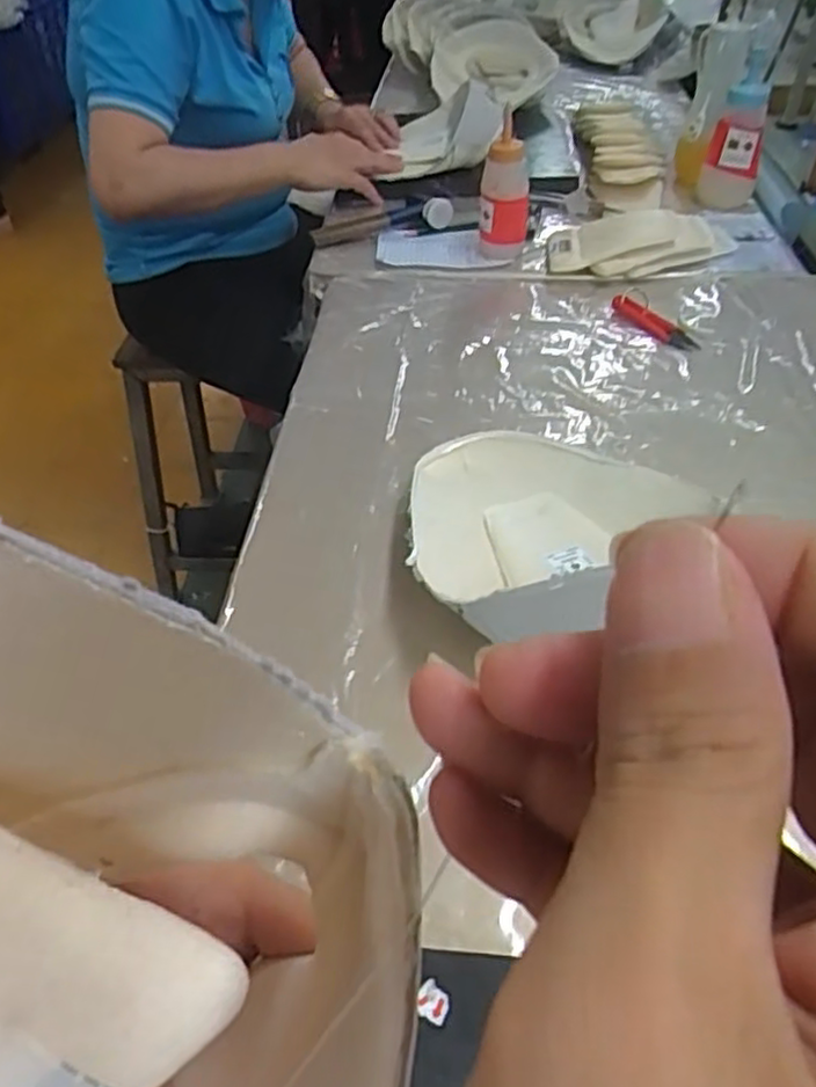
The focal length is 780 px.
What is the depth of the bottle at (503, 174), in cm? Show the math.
Endpoints: (508, 108), (503, 259)
Real size ≈ 15.9 cm
Size in the image = sqrt((508 - 503)^2 + (259 - 108)^2) = 151 px
Depth = focal length * real size / size in the image = 780 * 15.9 / 151 = 82.1 cm
